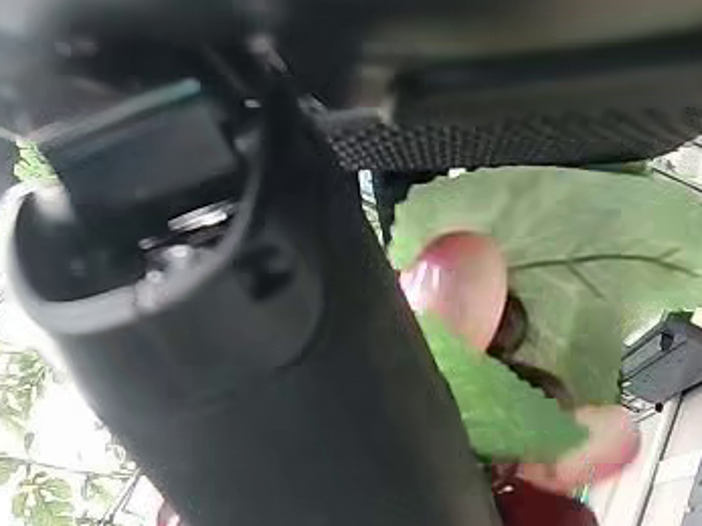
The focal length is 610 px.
Is the spot at (239, 520) less than 110 millimeters away from where the picture was taken? Answer yes or no.
Answer:
Yes
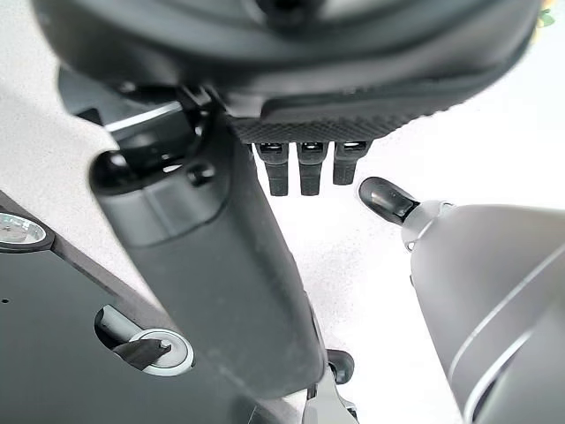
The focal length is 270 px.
Is the spot at (139, 102) less than 33 millimeters away from where the picture was taken? Answer yes or no.
Answer:
No
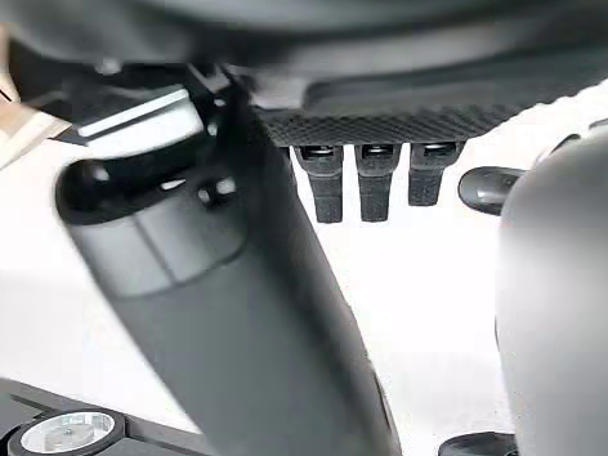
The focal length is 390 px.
Is the spot at (482, 178) less than 900 millimeters away from where the picture was taken? Answer yes or no.
Answer:
Yes
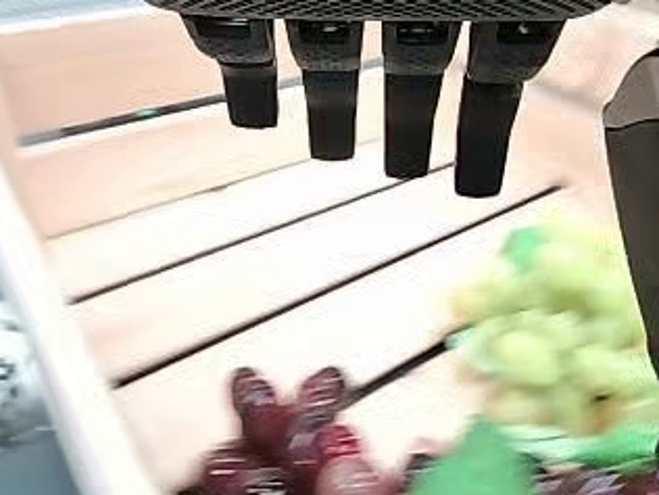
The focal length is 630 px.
Is the spot at (42, 24) less than 200 millimeters away from where the picture was taken? Answer yes or no.
Answer:
No
